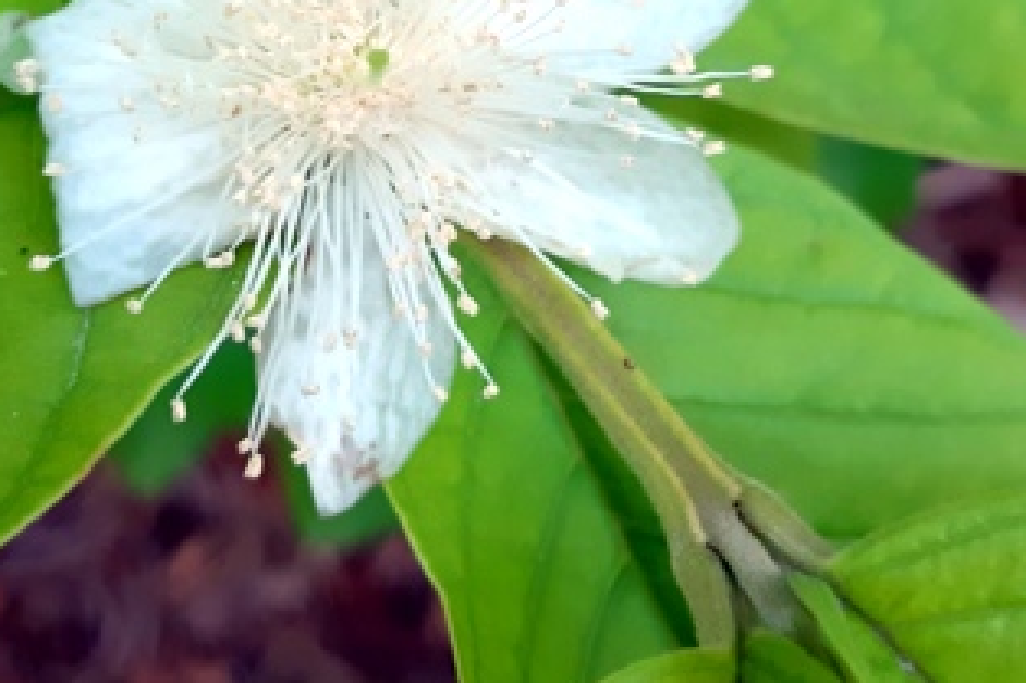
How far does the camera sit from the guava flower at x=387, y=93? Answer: 5.3 inches
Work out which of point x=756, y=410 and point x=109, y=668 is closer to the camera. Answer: point x=756, y=410
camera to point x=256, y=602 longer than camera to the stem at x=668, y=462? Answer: yes
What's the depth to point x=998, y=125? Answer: 5.2 inches
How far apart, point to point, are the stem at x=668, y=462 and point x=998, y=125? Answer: 1.0 inches
